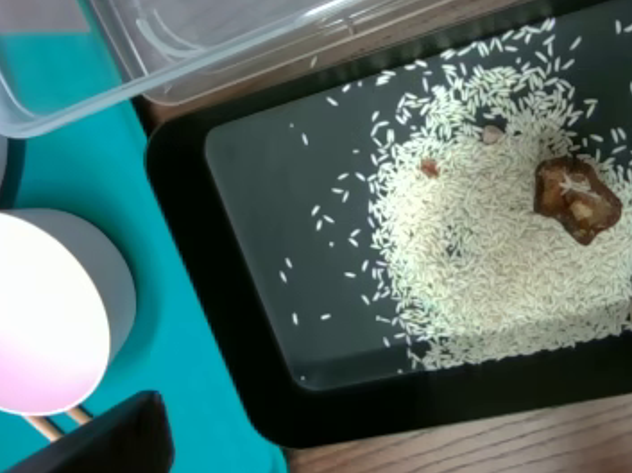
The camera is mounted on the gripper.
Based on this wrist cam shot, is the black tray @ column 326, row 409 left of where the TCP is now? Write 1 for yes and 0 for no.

1

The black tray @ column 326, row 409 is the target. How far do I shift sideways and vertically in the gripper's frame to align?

Left by 46mm, down by 173mm.

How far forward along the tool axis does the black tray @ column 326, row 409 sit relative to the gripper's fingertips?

Approx. 188mm.

